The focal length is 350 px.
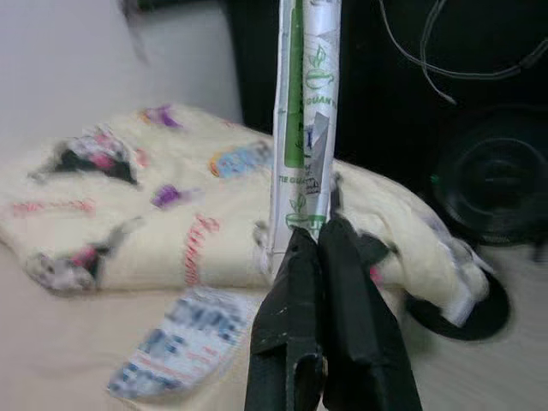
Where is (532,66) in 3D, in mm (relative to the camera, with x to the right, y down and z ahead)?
(691, -378, 948)

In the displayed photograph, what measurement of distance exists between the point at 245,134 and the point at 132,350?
628 millimetres

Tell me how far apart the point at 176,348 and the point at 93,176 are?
19.42 inches

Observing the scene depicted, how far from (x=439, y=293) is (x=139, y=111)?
0.90m

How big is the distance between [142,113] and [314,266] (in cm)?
103.7

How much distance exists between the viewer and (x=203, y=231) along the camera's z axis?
0.60m

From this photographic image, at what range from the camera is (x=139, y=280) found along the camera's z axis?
1.971 feet

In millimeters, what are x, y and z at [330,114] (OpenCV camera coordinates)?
(18, -32, 123)

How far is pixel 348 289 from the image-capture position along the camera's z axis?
2.89 inches

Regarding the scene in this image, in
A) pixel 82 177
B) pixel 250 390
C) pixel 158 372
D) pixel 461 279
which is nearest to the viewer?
pixel 250 390

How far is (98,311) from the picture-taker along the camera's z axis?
592 millimetres

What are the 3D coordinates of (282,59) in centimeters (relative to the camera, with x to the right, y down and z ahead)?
(0.2, -5.7, 13.8)

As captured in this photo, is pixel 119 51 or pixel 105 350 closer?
pixel 105 350

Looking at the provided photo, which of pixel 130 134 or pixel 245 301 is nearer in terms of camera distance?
pixel 245 301

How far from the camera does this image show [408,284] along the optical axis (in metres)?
0.61

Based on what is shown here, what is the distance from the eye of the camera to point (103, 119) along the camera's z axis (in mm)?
965

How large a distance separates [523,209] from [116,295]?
917 millimetres

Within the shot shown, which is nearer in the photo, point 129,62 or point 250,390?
point 250,390

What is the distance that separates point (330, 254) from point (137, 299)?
1.970ft

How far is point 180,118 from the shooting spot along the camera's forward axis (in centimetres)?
102.0

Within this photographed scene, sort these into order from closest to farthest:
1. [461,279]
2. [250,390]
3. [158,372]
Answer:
[250,390] → [158,372] → [461,279]

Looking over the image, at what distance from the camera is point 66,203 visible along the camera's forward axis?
29.11 inches

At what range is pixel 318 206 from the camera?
119 mm
